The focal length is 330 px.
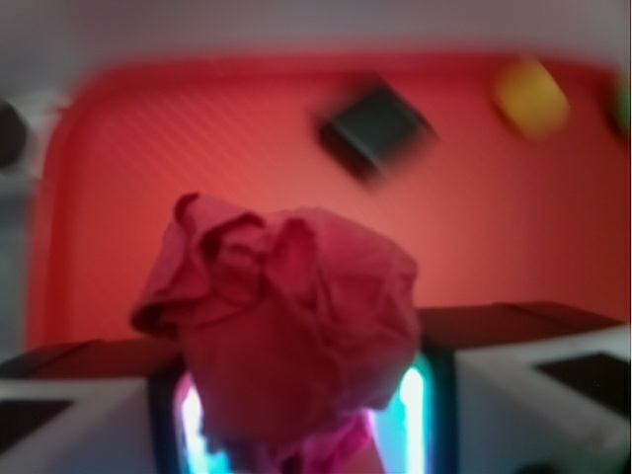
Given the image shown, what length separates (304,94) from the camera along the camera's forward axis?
196mm

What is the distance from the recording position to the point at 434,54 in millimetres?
190

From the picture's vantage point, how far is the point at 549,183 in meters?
0.188

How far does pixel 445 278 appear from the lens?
0.185 metres

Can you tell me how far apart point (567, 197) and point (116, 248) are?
27.5 cm

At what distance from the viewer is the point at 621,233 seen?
0.185m

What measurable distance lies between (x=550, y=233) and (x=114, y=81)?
286 mm

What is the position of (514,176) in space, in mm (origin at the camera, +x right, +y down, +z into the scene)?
(131, -40, 191)

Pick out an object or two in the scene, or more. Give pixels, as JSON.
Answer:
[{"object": "orange-red tray", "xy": [149, 168]}, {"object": "red paper", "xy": [286, 326]}]

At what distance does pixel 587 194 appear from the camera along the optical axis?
0.617 feet

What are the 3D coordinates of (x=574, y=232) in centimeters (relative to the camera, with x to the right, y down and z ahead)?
(16.6, -0.6, 18.5)

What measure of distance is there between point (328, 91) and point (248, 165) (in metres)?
0.066

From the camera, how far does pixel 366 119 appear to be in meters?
0.175

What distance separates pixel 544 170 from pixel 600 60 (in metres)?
0.088

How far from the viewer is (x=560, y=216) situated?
0.186 meters
